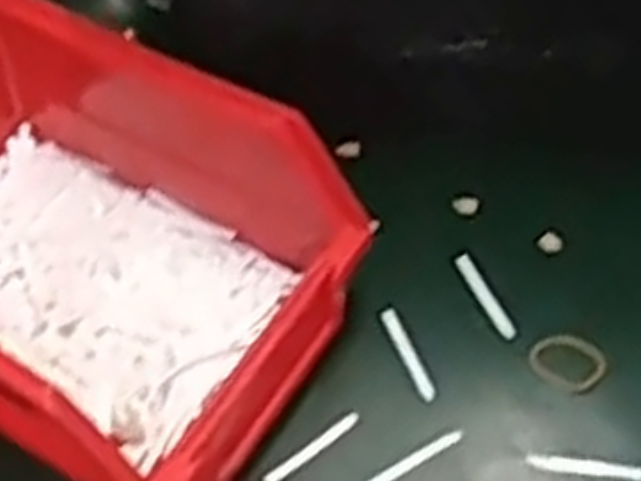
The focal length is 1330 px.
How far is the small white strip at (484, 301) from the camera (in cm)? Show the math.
Edge pixels: (457, 255), (513, 340)
Real size ≈ 3.2 cm
Size in the image = √((513 − 457)² + (340 − 255)²) = 102 px
Depth = focal length × real size / size in the image = 1330 × 3.2 / 102 = 41.7 cm
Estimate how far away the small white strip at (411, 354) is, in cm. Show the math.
Edge pixels: (384, 308), (432, 402)
Real size ≈ 3.1 cm
Size in the image = √((432 − 384)² + (402 − 308)²) = 106 px
Depth = focal length × real size / size in the image = 1330 × 3.1 / 106 = 38.9 cm
